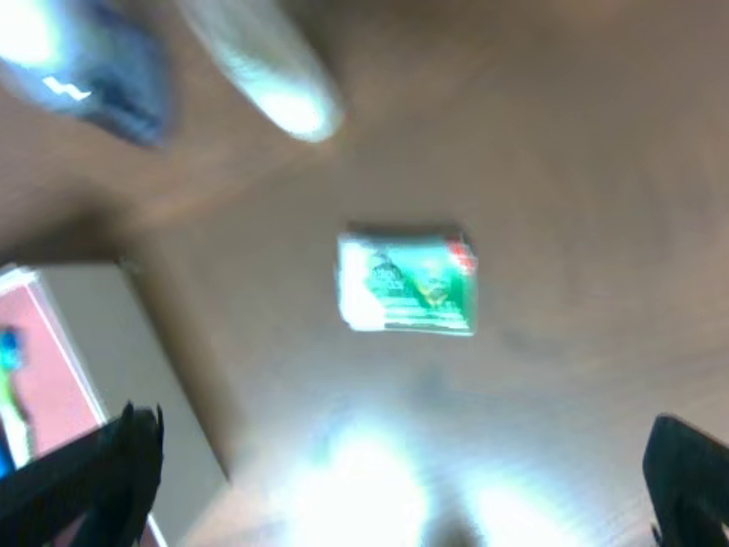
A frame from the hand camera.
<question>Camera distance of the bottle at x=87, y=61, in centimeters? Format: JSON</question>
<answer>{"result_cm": 29}</answer>
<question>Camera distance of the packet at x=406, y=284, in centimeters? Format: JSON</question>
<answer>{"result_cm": 33}</answer>
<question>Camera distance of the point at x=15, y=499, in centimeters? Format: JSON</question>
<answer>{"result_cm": 7}</answer>
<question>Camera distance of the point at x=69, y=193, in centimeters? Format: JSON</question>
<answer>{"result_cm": 39}</answer>
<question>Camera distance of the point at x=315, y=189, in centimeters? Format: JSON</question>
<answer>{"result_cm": 37}</answer>
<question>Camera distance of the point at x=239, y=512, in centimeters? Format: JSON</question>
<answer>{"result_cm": 38}</answer>
